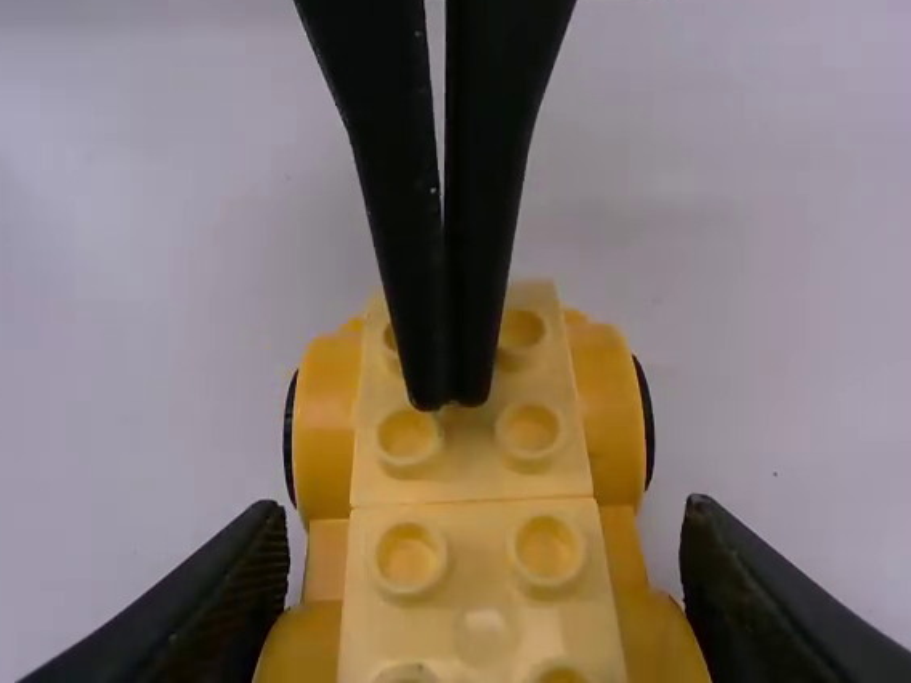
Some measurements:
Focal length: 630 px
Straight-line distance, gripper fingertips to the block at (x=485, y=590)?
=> 1.0 inches.
